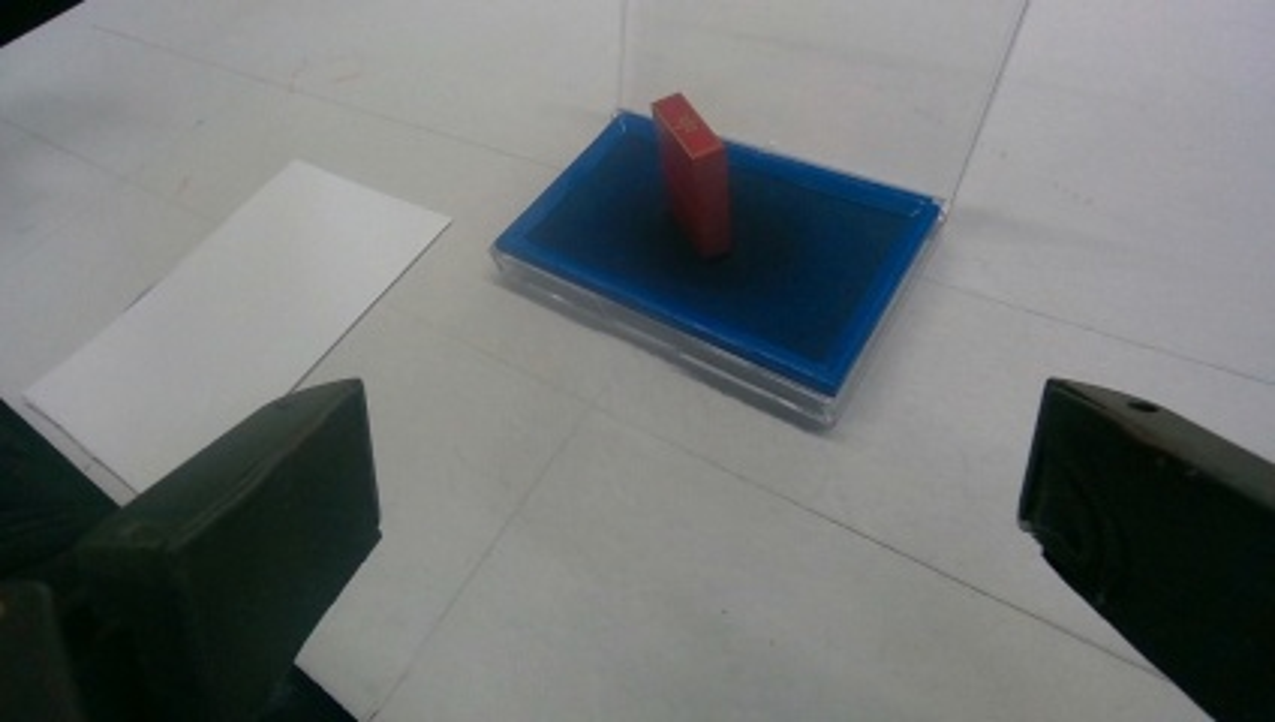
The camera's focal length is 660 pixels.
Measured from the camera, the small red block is 19.2 centimetres away.
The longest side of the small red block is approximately 5.0 centimetres.
